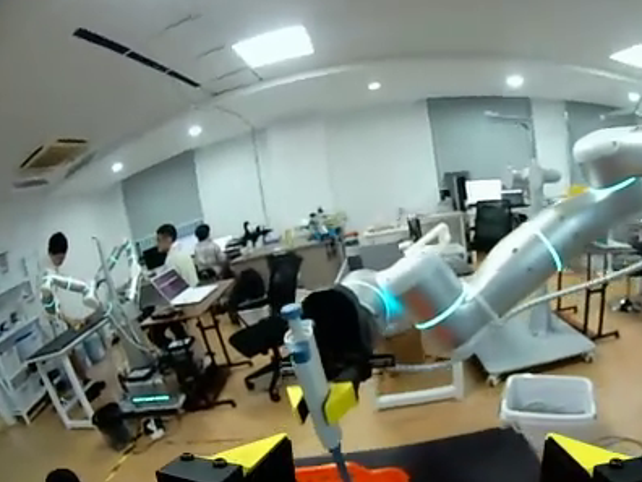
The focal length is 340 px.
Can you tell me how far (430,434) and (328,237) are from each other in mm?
2592

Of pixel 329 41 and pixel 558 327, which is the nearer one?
pixel 558 327

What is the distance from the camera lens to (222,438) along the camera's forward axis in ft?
5.97

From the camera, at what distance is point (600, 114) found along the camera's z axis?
4.35 metres

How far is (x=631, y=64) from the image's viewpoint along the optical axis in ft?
8.04

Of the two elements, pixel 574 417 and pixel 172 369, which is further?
pixel 172 369

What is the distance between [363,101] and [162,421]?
447.9 centimetres

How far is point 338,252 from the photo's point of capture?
156.95 inches

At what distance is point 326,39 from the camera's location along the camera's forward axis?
8.988 ft

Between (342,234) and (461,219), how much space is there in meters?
1.54

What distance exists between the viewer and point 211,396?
2.35m

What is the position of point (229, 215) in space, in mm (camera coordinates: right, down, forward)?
(-1489, -455, 5444)

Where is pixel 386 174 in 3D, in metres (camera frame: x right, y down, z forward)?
(0.931, -1.003, 5.018)

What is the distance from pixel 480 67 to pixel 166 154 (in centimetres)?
463.3

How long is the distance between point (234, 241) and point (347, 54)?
2.65 meters

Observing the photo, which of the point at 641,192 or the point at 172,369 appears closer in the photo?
the point at 641,192

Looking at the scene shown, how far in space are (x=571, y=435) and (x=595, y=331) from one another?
1398mm

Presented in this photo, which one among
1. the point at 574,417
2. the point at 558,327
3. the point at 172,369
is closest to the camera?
the point at 574,417

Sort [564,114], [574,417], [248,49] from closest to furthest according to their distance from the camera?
1. [574,417]
2. [248,49]
3. [564,114]

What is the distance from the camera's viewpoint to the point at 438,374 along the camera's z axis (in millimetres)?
1999

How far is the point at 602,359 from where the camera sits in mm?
1591

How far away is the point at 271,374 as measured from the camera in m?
2.55

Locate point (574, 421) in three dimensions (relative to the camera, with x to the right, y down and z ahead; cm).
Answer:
(96.5, 68.1, 92.9)
